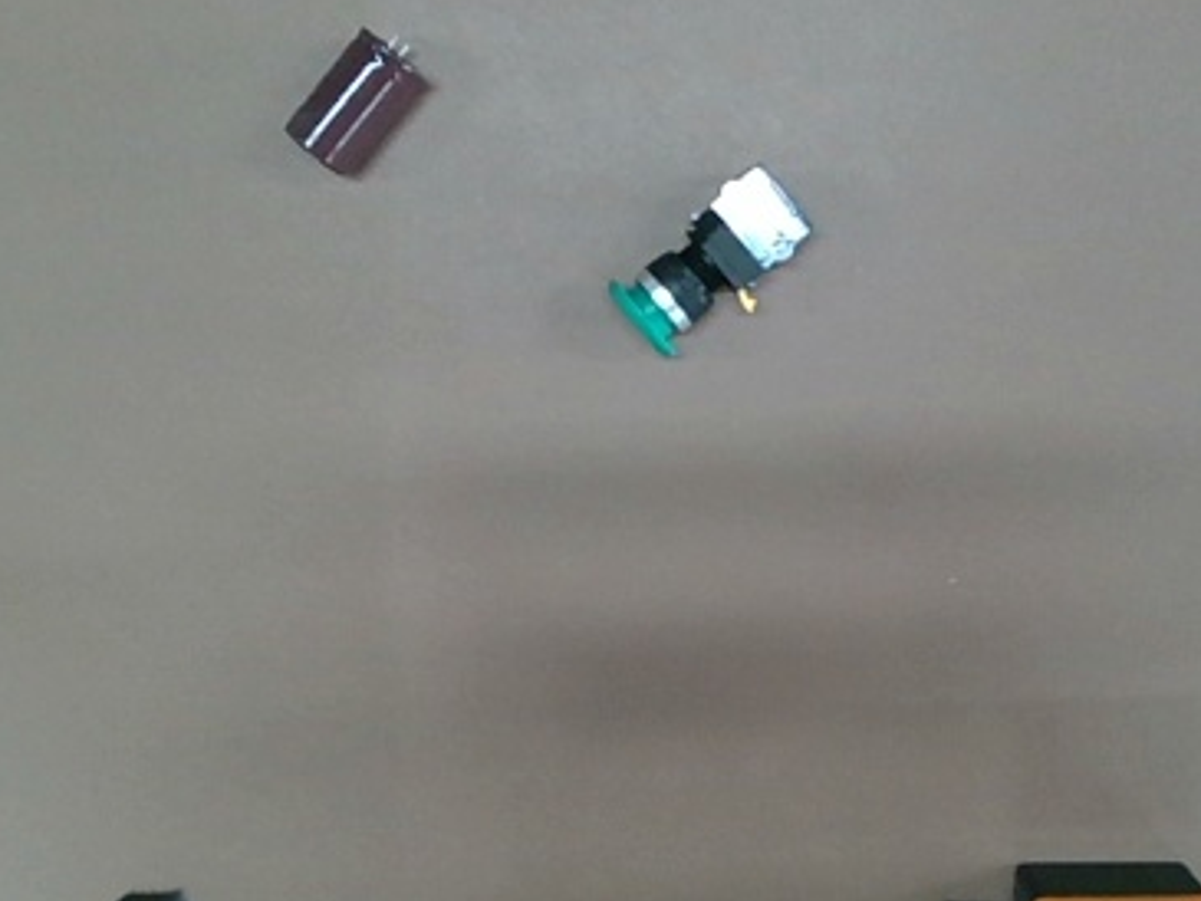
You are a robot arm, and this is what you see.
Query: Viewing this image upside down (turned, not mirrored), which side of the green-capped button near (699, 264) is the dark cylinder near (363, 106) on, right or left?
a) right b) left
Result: a) right
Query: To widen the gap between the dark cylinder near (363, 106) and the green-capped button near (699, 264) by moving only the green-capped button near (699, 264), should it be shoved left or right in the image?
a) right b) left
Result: a) right
